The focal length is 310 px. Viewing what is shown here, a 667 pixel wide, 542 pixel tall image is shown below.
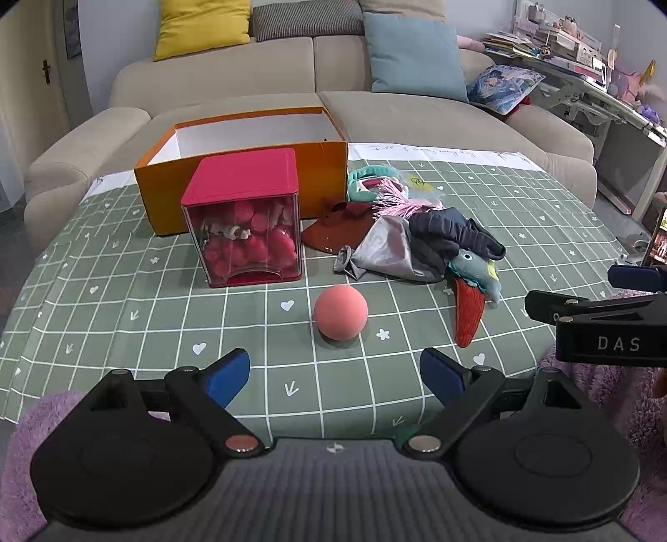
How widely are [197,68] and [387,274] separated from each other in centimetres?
123.4

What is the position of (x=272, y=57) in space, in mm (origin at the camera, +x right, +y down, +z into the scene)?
(-254, -908, 1020)

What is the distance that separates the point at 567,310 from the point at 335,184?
0.338m

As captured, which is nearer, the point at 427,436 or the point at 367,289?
the point at 427,436

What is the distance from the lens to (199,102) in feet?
3.446

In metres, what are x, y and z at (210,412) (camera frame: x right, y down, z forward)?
(-0.032, 0.034, 0.071)

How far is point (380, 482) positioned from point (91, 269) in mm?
484

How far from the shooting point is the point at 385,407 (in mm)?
250

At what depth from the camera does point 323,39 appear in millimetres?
1032

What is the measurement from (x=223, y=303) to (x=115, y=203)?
0.390 meters

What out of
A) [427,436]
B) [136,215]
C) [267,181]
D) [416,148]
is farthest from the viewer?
[416,148]

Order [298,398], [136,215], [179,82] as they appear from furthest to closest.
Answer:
[179,82] > [136,215] > [298,398]

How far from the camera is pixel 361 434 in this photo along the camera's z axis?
0.234 meters

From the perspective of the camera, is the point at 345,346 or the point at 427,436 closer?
the point at 427,436

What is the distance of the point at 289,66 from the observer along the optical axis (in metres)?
1.050

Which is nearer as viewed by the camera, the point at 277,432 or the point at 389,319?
the point at 277,432

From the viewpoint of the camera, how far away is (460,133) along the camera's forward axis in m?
0.771

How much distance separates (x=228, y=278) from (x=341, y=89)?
3.699 ft

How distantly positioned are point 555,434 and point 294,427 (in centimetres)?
22.0

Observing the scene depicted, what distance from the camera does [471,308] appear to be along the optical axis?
0.309m

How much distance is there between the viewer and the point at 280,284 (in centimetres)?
34.9

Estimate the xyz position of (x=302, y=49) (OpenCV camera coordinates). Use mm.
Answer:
(-133, -952, 1029)

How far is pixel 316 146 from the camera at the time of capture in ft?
1.184
